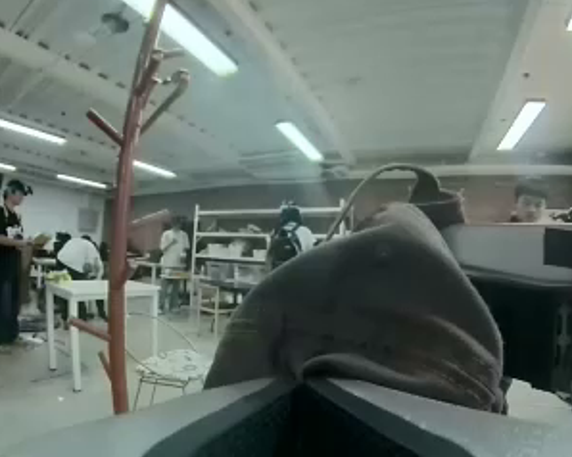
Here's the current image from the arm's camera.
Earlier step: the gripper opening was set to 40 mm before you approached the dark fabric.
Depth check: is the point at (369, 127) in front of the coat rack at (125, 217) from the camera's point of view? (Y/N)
N.
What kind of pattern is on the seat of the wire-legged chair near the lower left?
Dark marks on white
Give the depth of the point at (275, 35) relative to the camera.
2.22 m.
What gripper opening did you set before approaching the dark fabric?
I set the gripper opening to 40 mm.
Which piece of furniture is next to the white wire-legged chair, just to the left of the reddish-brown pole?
A white table is just to the left of the pole, near the chair.
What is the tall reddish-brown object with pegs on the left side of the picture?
A coat rack
